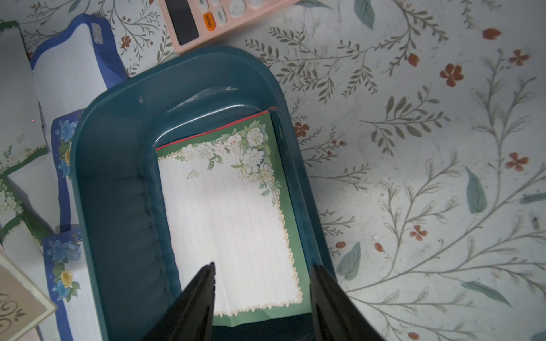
Query: Please report the distance between the lens and the point at (413, 128).
Result: 0.162 meters.
Query: Under 0.084 meters from the camera, the box @ (118, 206)? Yes or no?
Result: No.
Query: What distance is the paper @ (230, 230) from the camera at?
Result: 0.180 meters.
Query: Where along the depth axis is the point at (432, 45), counting from the camera?
Result: 0.161 meters.
Query: Estimate the distance between the camera and the point at (236, 160).
Result: 0.180 meters.
Query: depth of the point at (109, 151)
Result: 0.156 meters.
